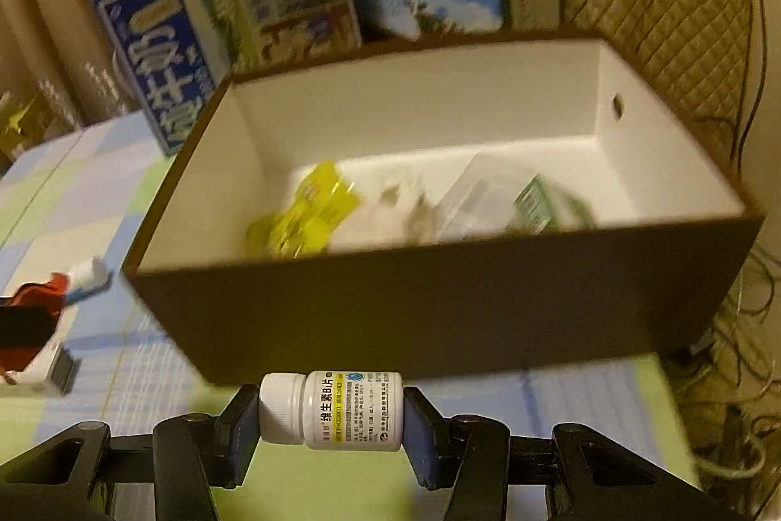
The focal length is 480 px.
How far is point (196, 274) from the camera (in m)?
0.230
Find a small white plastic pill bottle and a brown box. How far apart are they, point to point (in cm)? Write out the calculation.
Small white plastic pill bottle: pixel (322, 410), depth: about 12.9 cm
Brown box: pixel (559, 106), depth: about 38.7 cm
Gap across the image: about 29.6 cm
Depth gap = 38.7 - 12.9 = 25.8 cm
Distance = sqrt(gap across the image^2 + depth gap^2) = sqrt(29.6^2 + 25.8^2) = 39.3 cm
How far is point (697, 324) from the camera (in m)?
0.232
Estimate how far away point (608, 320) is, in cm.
23.3
